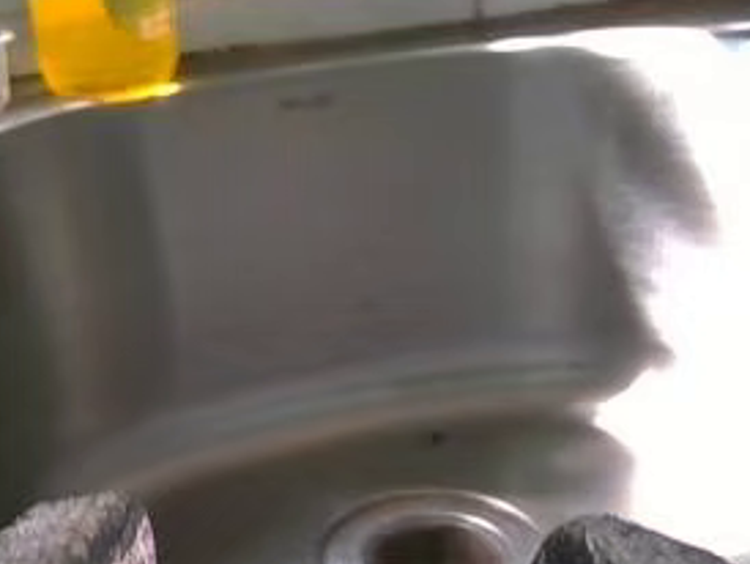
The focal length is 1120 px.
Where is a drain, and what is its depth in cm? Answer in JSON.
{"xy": [411, 543], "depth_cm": 54.2}
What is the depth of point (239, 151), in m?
0.560
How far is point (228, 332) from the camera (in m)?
0.592
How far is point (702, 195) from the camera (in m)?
0.556
